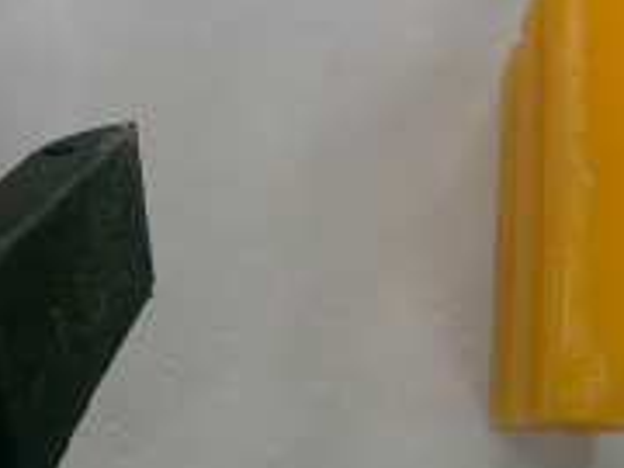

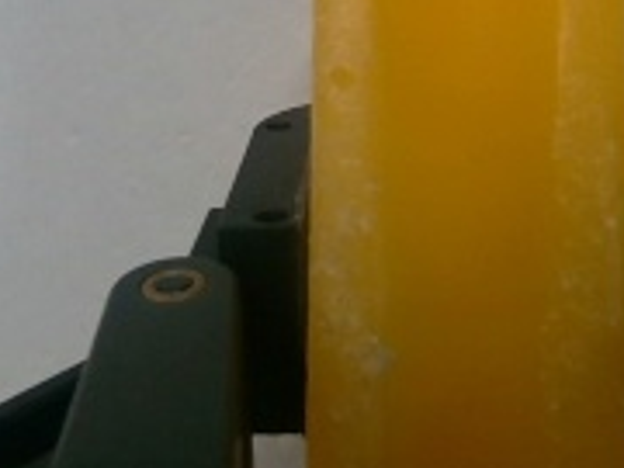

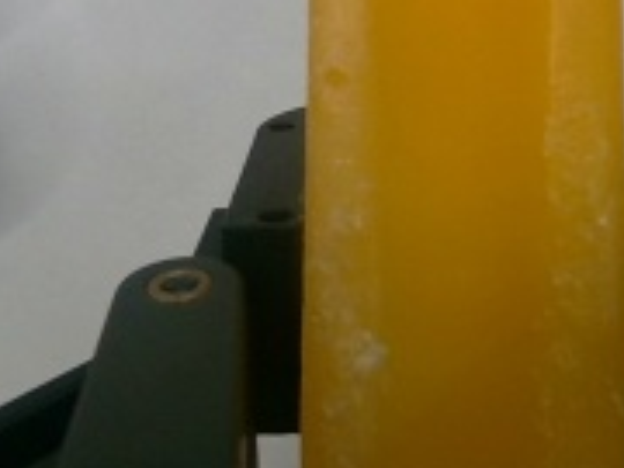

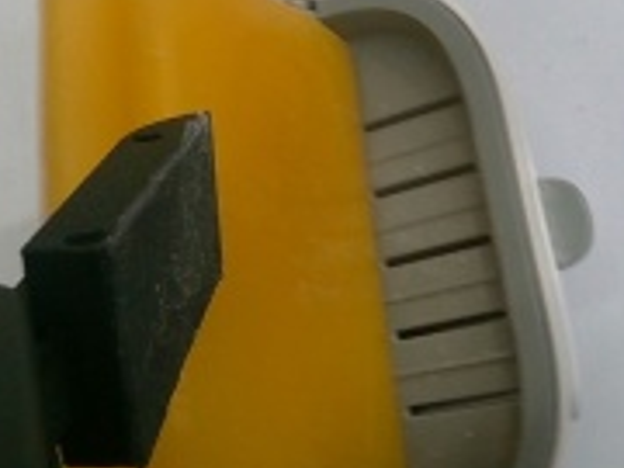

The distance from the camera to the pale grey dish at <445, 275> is seventeen centimetres.
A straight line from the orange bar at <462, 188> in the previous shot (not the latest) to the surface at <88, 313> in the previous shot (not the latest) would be fifteen centimetres long.
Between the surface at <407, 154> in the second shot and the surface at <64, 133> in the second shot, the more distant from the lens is the surface at <64, 133> in the second shot.
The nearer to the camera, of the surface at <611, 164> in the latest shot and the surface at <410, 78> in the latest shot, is the surface at <410, 78> in the latest shot.
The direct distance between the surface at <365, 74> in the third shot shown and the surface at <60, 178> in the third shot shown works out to fifteen centimetres.
